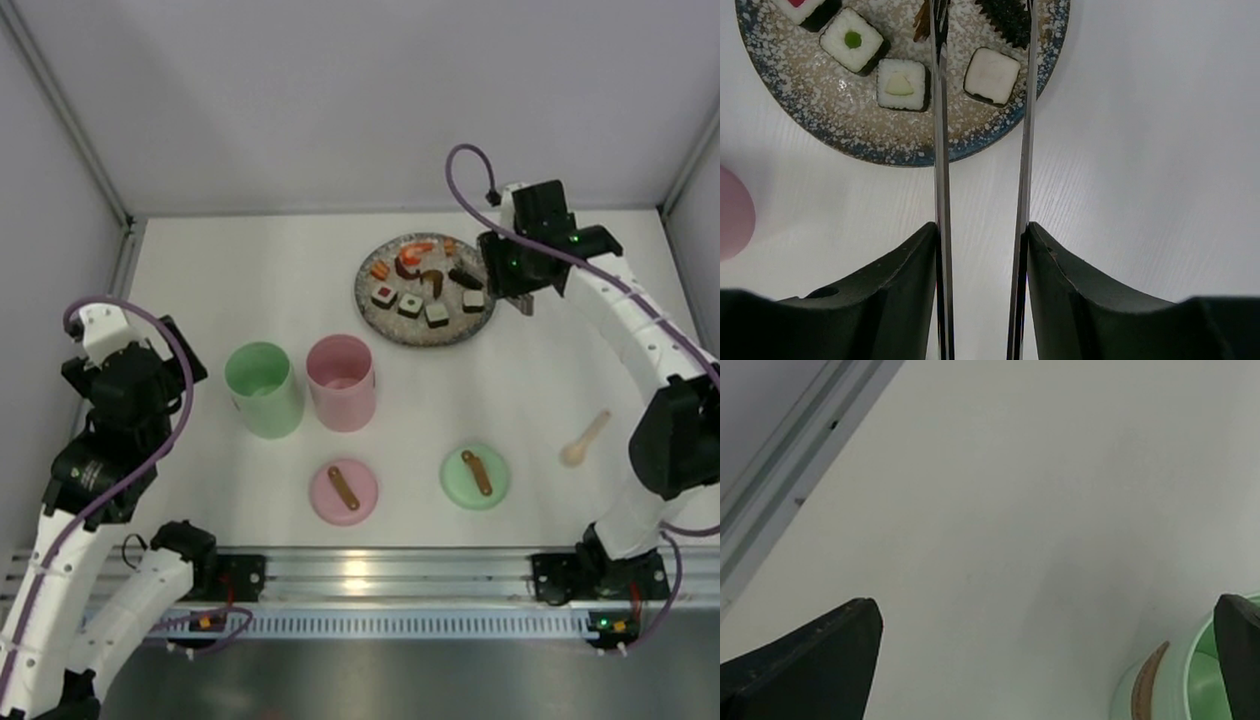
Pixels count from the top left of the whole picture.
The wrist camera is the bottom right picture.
Prompt: what's the side-to-side gap from the fingers to the green cup seen at (x=1214, y=716)
Measure in meters.
Response: right by 0.112

Prompt: How much farther forward along the tool axis is the green cup seen at (x=1214, y=716) than the fingertips? Measure in meters. Digits only.
Response: 0.077

